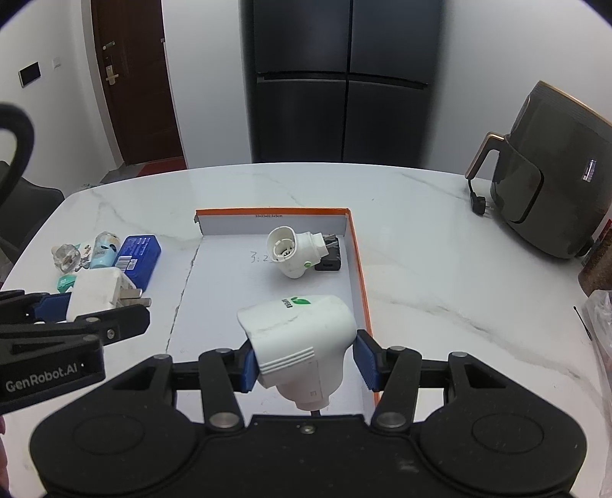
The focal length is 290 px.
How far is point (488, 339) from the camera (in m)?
0.310
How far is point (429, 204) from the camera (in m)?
0.503
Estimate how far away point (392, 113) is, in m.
1.169
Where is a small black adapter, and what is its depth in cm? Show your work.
Pixel: (329, 259)
Endpoints: (328, 235), (328, 271)
Span in pixels = 271 - 235 = 36 px
True span ≈ 4.9 cm
Distance from the camera = focal length × true span / span in pixels = 290 × 4.9 / 36 = 39.5 cm
